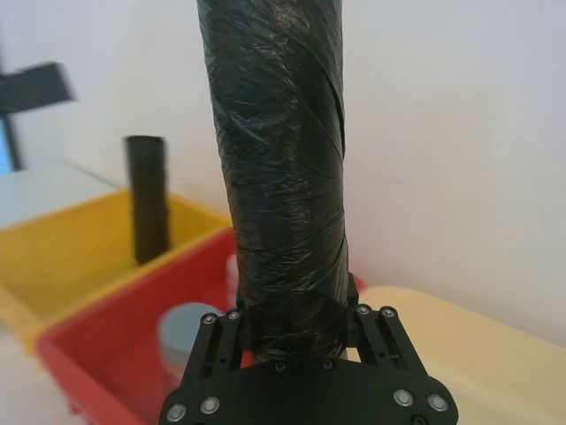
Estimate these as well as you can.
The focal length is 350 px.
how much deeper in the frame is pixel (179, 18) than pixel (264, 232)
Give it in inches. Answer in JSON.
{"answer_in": 12.9}
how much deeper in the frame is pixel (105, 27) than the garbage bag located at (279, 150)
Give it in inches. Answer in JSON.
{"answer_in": 16.4}
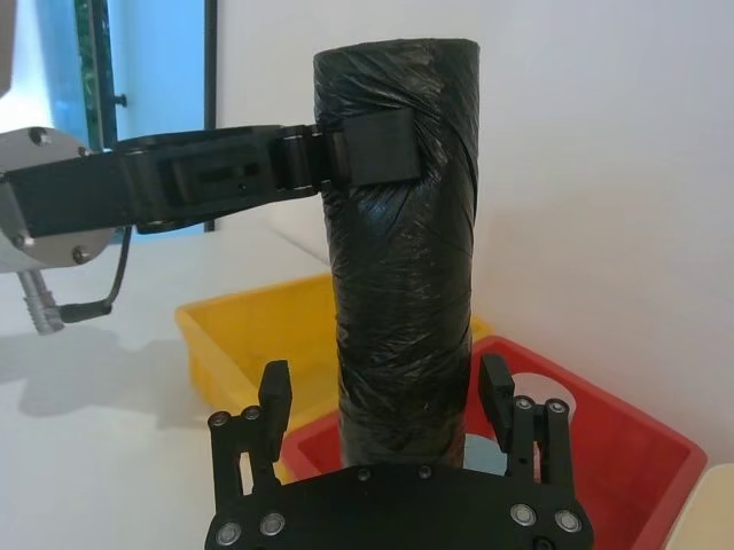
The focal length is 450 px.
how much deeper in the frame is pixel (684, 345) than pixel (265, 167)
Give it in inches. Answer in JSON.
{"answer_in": 9.4}
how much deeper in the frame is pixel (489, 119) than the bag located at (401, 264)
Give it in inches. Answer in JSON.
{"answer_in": 12.8}
